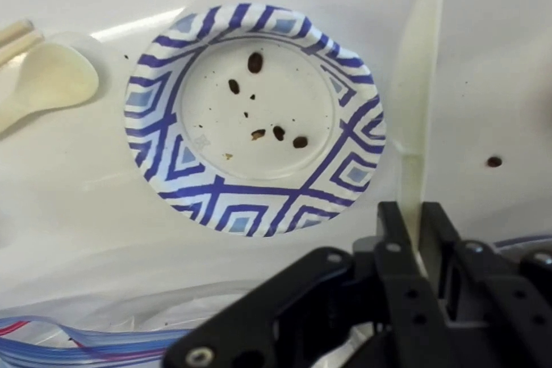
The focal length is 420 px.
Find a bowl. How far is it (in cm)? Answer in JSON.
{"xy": [254, 120], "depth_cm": 27.6}
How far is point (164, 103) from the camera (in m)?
0.244
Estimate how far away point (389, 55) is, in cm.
26.0
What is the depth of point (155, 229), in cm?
32.3
